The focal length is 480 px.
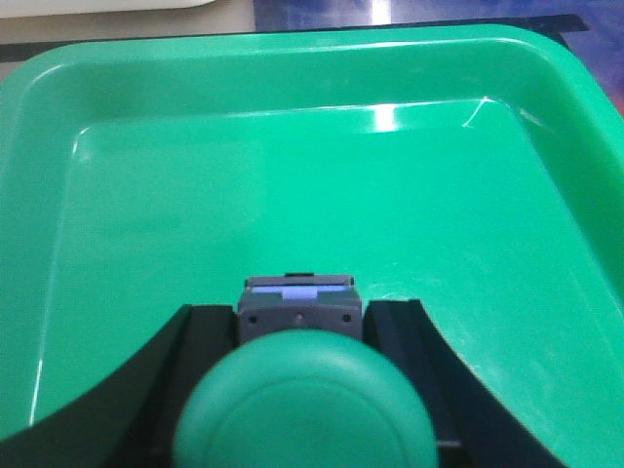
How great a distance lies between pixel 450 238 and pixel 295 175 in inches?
2.93

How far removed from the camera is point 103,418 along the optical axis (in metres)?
0.070

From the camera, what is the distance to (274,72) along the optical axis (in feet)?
0.767

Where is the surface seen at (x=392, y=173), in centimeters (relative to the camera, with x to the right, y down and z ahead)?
(4.3, -2.0, 22.8)

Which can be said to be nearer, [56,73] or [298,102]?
[56,73]

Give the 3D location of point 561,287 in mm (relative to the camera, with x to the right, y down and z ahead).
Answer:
(105, 29, 196)

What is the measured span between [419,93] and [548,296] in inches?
4.67

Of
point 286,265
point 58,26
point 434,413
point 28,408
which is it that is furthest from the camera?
point 58,26

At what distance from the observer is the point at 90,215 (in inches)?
8.13

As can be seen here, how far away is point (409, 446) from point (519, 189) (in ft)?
0.608

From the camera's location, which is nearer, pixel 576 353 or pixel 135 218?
pixel 576 353

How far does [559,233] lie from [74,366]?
0.660 ft

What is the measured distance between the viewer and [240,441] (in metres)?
0.070

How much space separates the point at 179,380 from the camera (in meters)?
0.089

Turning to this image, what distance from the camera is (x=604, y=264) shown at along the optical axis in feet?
0.646

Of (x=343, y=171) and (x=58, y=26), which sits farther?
(x=58, y=26)

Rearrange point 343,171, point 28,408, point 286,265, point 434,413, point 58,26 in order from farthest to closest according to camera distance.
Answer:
point 58,26
point 343,171
point 286,265
point 28,408
point 434,413

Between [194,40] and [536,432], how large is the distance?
21.5cm

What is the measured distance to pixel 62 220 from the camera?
0.204 m

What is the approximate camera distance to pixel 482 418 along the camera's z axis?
74 millimetres

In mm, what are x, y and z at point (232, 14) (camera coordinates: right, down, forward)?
(-41, -123, 295)

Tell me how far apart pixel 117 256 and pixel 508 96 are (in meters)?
0.205

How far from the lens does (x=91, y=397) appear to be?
7.5cm
